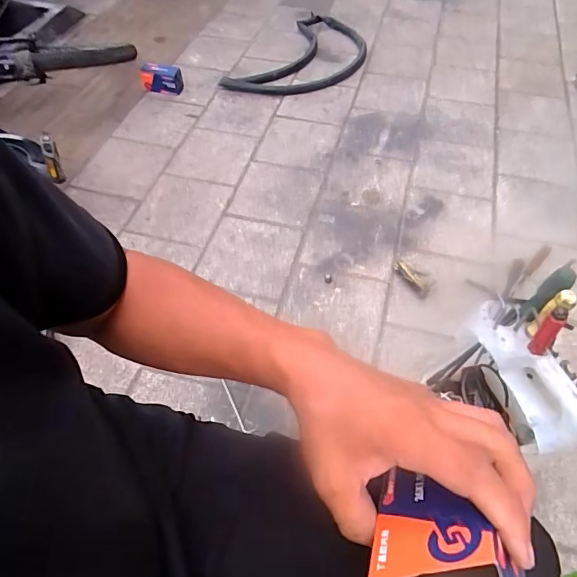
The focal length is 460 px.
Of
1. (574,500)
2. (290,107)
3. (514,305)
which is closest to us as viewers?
(514,305)

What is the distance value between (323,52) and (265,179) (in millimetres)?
742

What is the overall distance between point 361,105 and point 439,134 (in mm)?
299

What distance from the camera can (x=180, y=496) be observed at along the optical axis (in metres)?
0.42

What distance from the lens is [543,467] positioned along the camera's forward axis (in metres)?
0.90

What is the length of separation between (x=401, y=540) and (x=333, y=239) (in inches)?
39.66

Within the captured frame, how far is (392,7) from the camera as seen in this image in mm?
1977

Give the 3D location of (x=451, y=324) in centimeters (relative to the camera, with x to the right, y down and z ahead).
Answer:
(37.6, 8.2, 105.3)

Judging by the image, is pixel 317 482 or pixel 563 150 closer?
pixel 317 482

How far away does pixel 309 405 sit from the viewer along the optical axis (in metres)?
0.32

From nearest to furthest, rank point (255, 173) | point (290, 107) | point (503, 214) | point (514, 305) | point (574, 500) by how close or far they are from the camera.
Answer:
point (514, 305)
point (574, 500)
point (503, 214)
point (255, 173)
point (290, 107)

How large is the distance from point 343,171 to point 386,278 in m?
0.43

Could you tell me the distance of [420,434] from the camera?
0.28 metres

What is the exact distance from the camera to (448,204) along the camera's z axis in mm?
1286

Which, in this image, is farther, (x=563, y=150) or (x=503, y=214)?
(x=563, y=150)

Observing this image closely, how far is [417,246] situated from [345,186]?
319mm

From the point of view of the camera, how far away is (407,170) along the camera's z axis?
1386 mm

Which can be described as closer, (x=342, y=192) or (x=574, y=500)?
(x=574, y=500)

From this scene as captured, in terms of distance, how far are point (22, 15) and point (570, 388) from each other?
7.263 ft

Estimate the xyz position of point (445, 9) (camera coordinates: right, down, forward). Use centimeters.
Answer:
(68.6, -122.2, 196.4)

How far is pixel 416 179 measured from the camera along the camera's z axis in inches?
53.61

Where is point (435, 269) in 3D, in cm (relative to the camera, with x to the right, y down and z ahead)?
(37.9, -5.0, 117.2)

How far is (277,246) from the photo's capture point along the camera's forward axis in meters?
1.22
